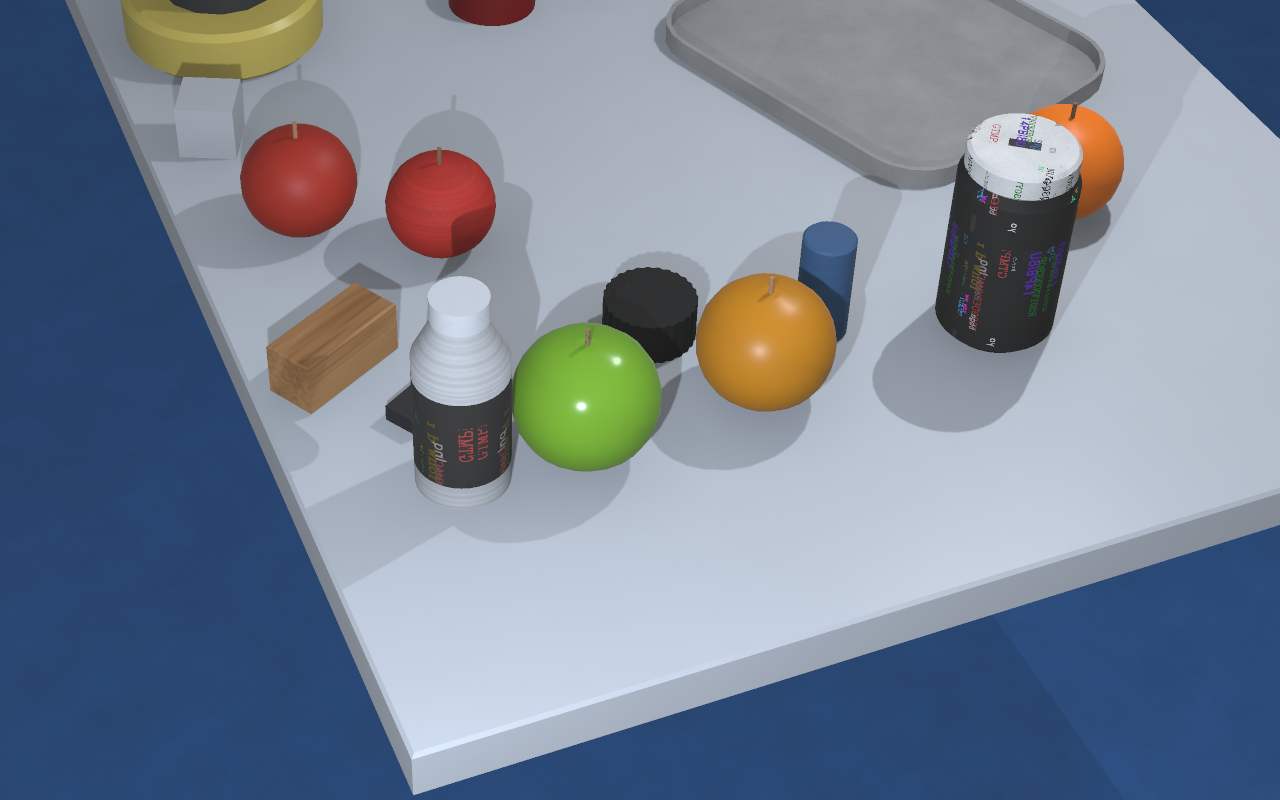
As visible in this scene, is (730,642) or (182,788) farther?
(182,788)

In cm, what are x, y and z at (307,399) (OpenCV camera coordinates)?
(-17.3, 0.0, 119.0)

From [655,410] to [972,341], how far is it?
0.663 feet

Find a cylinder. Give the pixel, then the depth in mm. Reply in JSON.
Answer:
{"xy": [830, 267], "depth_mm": 1214}

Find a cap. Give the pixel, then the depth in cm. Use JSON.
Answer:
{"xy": [653, 310], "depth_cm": 122.9}

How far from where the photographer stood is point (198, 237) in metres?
1.301

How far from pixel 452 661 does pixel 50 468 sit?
49.84 inches

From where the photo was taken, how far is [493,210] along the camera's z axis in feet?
4.200

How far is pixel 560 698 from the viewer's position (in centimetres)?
106.1

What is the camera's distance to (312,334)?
1194 mm

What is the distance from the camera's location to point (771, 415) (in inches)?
47.59

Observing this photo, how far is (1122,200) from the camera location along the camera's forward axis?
1.358 meters

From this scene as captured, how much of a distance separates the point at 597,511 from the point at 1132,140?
18.24 inches

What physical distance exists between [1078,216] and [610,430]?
351mm

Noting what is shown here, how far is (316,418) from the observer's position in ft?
3.919

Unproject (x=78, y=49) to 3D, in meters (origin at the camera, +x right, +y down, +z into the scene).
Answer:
(-0.681, -0.425, 2.771)

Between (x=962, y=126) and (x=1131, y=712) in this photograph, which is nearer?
(x=962, y=126)

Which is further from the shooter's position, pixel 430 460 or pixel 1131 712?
pixel 1131 712

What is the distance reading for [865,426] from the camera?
3.954 feet
